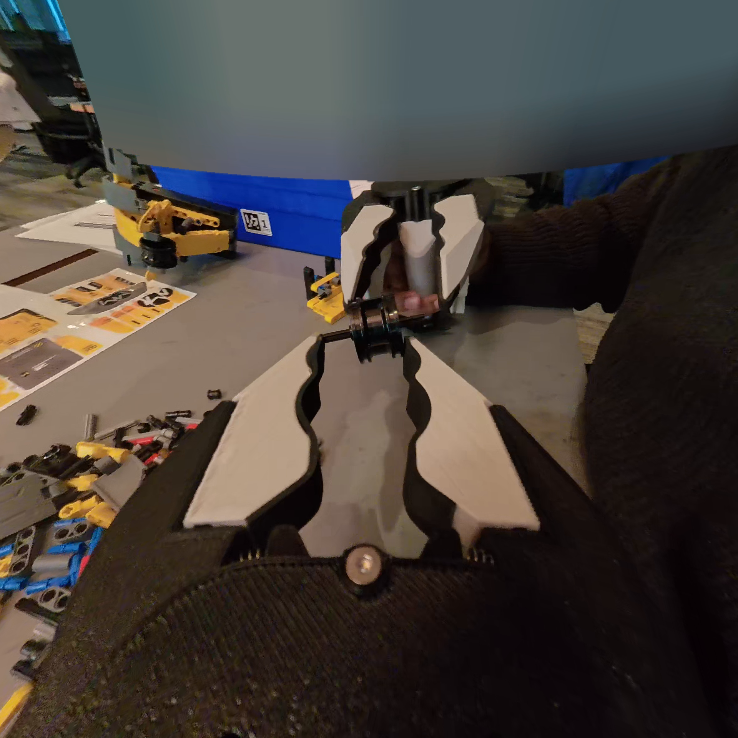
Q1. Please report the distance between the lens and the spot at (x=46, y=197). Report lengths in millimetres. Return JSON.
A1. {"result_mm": 2737}

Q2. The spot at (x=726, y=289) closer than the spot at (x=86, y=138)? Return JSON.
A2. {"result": true}

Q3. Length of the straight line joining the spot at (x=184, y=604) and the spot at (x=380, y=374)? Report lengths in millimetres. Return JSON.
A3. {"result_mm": 218}

